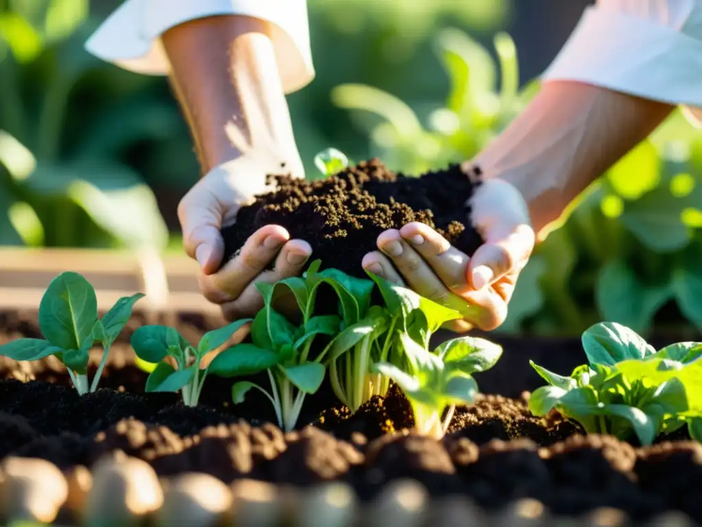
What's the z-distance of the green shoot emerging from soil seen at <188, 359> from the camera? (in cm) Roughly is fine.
67 centimetres

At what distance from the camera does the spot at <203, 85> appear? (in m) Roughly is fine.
0.74 metres

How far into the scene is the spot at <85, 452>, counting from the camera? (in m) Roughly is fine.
0.53 metres

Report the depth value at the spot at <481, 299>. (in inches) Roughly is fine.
26 inches

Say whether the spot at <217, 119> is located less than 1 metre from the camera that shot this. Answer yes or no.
yes

